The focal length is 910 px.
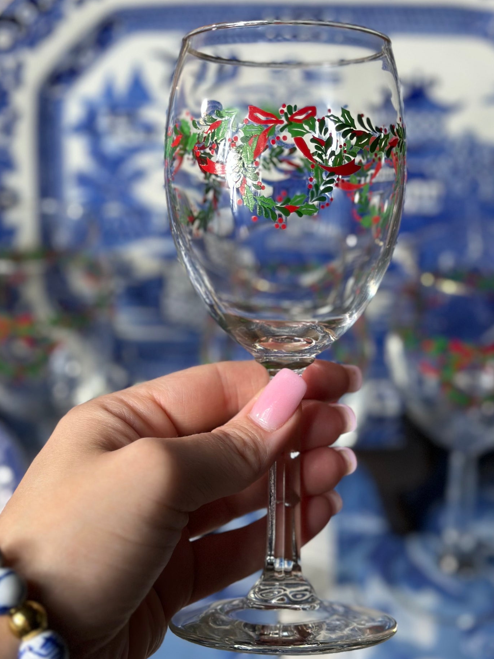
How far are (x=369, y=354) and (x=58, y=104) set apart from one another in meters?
0.39

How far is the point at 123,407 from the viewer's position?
0.42m

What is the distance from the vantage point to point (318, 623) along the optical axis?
403mm

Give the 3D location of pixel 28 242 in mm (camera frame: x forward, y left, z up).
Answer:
(871, 208, 83)

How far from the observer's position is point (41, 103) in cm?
86

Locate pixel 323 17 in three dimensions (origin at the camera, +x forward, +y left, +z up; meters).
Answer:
(0.79, -0.07, 0.28)

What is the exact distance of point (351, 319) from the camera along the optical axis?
15.8 inches

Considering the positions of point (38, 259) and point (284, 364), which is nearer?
point (284, 364)

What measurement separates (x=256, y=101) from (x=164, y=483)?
0.50 feet

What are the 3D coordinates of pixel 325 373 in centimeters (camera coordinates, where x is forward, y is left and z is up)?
(47, -4, -2)

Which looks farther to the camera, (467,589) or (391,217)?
(467,589)

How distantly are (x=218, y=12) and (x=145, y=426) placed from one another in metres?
0.51

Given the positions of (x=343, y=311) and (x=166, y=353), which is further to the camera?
(x=166, y=353)

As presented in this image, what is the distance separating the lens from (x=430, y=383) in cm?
72

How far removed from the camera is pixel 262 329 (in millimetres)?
391

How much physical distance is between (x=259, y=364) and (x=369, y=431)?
405mm

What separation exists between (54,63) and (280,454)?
22.2 inches

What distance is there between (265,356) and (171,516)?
0.09 meters

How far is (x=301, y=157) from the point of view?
0.35 m

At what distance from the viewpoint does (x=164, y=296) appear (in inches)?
34.5

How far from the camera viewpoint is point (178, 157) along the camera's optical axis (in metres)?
0.37

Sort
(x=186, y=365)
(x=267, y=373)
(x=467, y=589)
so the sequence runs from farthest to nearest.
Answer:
(x=186, y=365) > (x=467, y=589) > (x=267, y=373)

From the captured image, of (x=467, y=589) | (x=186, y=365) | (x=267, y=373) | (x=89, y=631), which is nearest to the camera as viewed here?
(x=89, y=631)
